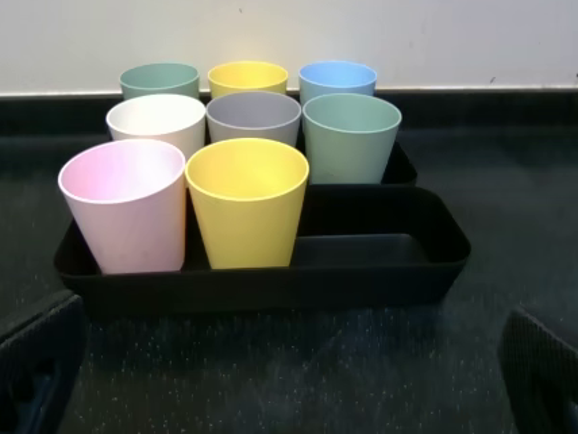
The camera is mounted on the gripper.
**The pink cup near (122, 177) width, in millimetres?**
63 mm.

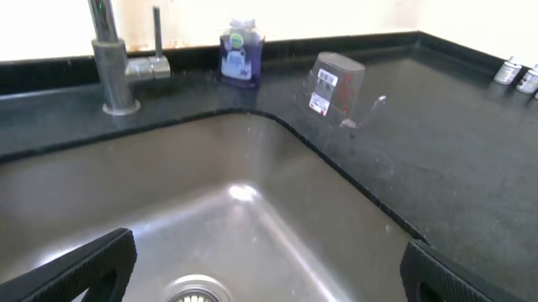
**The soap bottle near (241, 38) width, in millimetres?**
73 mm.

